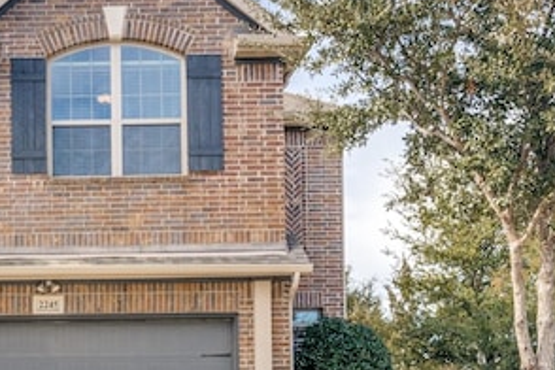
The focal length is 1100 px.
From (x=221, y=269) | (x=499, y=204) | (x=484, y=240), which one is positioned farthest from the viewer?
(x=484, y=240)

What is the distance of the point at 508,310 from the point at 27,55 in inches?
430

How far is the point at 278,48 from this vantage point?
45.6 ft

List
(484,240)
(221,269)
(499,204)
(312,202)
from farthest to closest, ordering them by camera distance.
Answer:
(484,240)
(312,202)
(221,269)
(499,204)

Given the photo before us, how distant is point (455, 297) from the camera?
21534mm

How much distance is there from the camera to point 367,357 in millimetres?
15497

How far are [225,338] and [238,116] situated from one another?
285 centimetres

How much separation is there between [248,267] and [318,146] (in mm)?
4905

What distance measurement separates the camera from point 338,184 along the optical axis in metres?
18.1

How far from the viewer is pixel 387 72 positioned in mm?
11323

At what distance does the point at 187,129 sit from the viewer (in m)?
14.0

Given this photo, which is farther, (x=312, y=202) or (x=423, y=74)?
(x=312, y=202)

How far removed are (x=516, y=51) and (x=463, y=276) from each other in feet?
38.0

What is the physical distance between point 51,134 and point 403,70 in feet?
16.1

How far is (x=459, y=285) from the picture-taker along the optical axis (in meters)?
21.6

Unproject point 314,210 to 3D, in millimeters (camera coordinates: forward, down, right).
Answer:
(17853, 410, 584)

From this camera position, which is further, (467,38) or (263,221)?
(263,221)

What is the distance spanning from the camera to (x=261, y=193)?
14.1 meters

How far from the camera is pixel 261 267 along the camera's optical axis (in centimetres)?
1345

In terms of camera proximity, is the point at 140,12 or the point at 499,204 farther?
the point at 140,12

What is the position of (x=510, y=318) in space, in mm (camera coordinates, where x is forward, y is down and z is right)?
(20754, 2448, 4266)

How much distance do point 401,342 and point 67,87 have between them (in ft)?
33.6

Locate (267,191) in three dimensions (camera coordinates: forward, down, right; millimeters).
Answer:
(14104, 84, -137)
